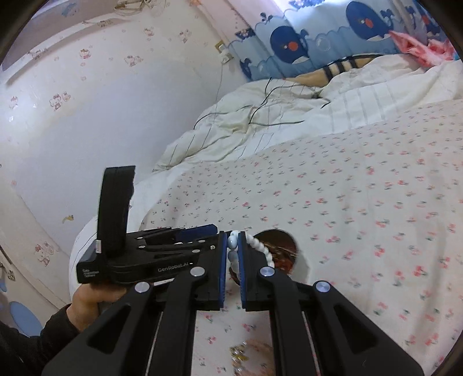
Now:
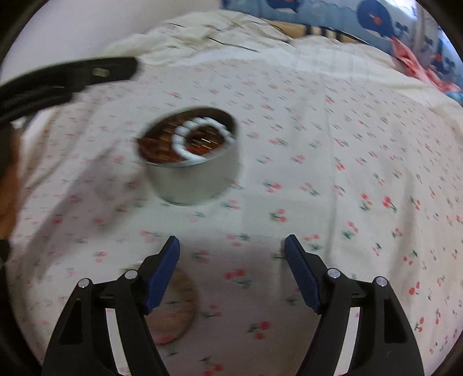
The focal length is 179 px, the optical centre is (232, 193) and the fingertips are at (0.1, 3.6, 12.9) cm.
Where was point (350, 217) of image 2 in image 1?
[382, 298]
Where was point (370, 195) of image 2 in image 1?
[403, 270]
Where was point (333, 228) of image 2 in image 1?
[366, 311]
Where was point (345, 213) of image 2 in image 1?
[378, 296]
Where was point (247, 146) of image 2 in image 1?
[311, 249]
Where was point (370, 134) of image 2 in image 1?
[409, 194]
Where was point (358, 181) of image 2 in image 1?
[395, 260]
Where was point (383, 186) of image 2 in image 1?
[417, 256]
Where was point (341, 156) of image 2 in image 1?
[382, 240]
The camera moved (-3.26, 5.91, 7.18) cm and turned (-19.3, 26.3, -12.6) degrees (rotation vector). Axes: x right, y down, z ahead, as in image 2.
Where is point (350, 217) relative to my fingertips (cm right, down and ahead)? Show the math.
Match in image 1: (382, 298)
Lens distortion: too large to triangulate
Estimated depth ~ 12.1 cm
Right of the camera ~ 9.5 cm
Down from the camera ~ 1.9 cm
Offset = (right, down, depth) - fingertips = (9.5, 1.9, 12.1) - (0.1, 3.6, 12.9) = (9.4, -1.7, -0.8) cm
Between the fingers? no
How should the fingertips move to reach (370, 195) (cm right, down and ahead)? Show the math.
Match in image 1: (403, 270)
Lens distortion: too large to triangulate
Estimated depth ~ 12.9 cm
Right of the camera ~ 12.7 cm
Down from the camera ~ 0.2 cm
Offset = (right, down, depth) - fingertips = (12.7, 0.2, 12.9) - (0.1, 3.6, 12.9) = (12.6, -3.4, 0.0) cm
Between the fingers? no
